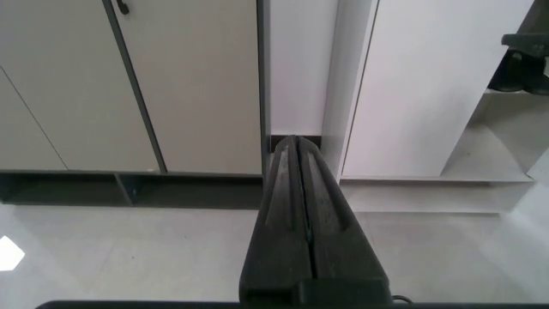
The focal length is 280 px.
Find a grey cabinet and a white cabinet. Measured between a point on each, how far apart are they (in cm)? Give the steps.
Grey cabinet: at (171, 86), depth ≈ 46.1 cm
White cabinet: at (420, 86), depth ≈ 45.3 cm
Difference across the image ≈ 41.0 cm
Depth difference = 46.1 - 45.3 = 0.8 cm
Straight-line distance = √(difference across the image² + depth difference²) = √(41.0² + 0.8²) = 41.0 cm
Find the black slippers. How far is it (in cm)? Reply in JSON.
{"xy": [523, 77], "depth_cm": 48.7}
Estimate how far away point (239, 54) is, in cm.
42.5
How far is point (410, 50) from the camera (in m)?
0.417
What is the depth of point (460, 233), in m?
0.624
